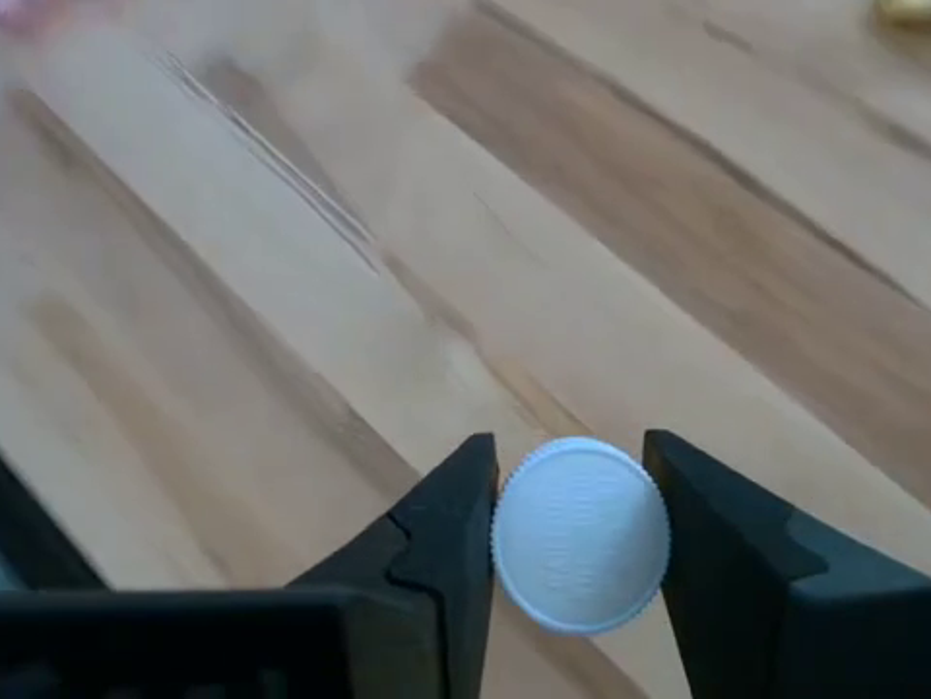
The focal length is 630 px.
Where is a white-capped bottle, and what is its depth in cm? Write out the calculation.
Position in the image: (580, 534)
Edge pixels: (546, 626), (617, 449)
Span in pixels = √((617 − 546)² + (626 − 449)²) = 191 px
Real span ≈ 2.6 cm
Depth = focal length × real span / span in pixels = 630 × 2.6 / 191 = 8.6 cm
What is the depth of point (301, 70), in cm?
21.1
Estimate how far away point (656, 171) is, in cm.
19.1
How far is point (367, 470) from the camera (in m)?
0.19
